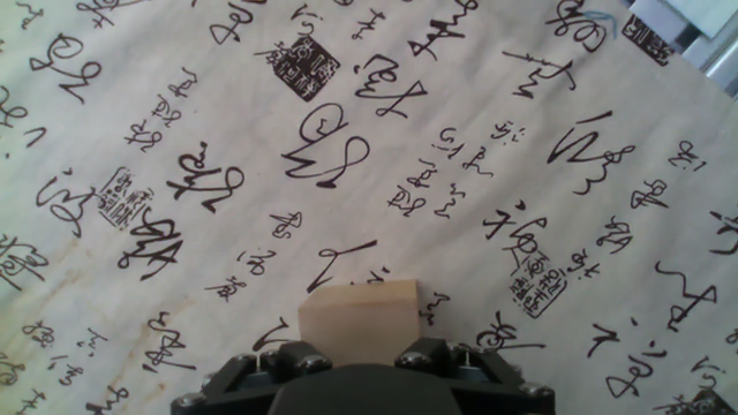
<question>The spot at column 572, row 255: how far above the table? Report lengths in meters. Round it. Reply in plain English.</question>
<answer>The spot at column 572, row 255 is 0.00 m above the table.</answer>
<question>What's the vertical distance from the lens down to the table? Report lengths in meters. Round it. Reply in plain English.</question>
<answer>The camera is 0.30 m above the table.</answer>
